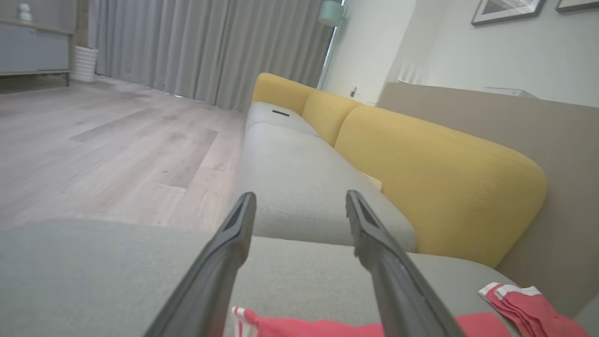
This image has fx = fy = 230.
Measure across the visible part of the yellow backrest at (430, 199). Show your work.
Physical span ≈ 44.5 cm
Edge pixels: (417, 240), (453, 129)
Span in pixels = sqrt((453 - 417)^2 + (240 - 129)^2) = 117 px
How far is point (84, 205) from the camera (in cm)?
84.5
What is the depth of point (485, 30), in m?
1.35
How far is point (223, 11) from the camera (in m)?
2.99
